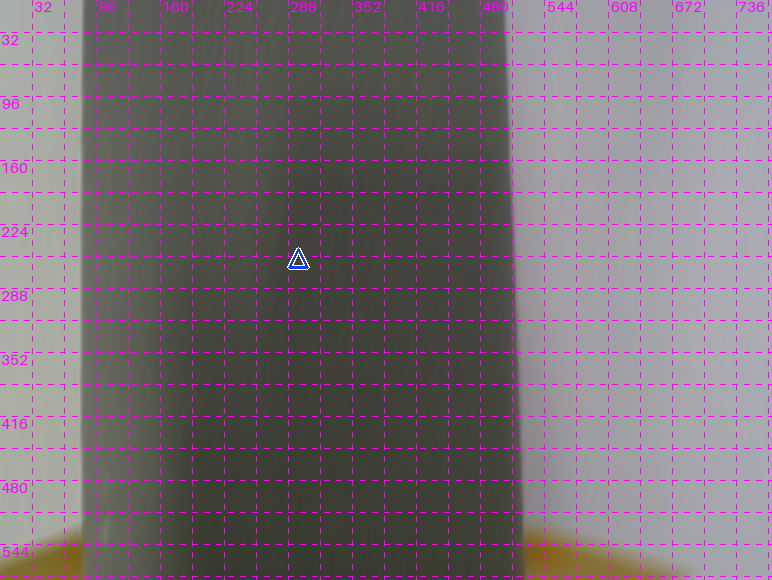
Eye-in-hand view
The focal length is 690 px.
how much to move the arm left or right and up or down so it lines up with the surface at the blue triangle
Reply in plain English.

Approximately 1 mm to the left and 49 mm up.

